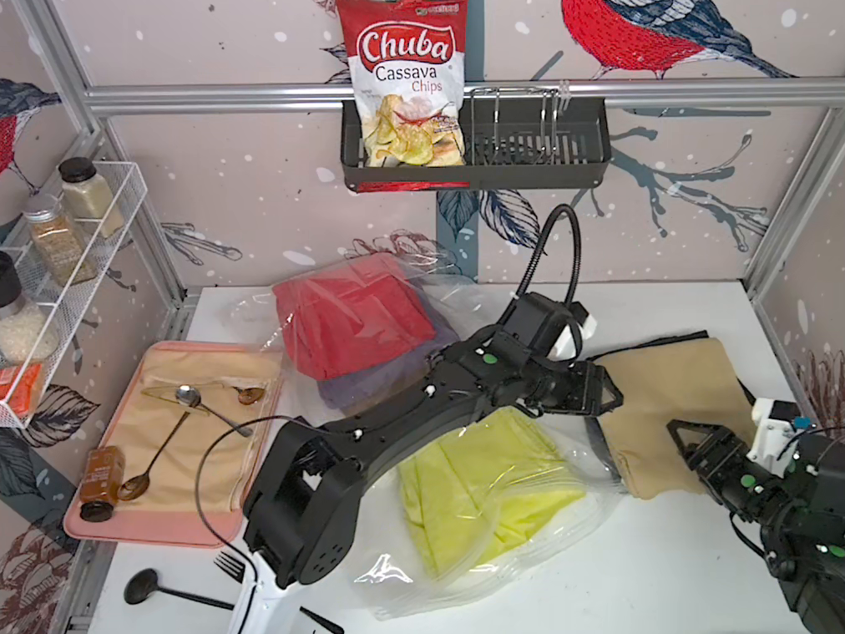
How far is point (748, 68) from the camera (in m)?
0.955
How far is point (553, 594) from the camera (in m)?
0.849
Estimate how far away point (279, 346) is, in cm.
106.3
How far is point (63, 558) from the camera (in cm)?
91.0
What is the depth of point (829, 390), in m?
1.053
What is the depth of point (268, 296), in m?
1.138
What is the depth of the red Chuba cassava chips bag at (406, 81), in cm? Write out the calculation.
Edge pixels: (351, 81), (462, 81)
Physical size: about 15.7 cm
Apparent size = 462 - 351 = 111 px
Focal length: about 610 px
Depth = focal length * physical size / apparent size = 610 * 15.7 / 111 = 86.3 cm
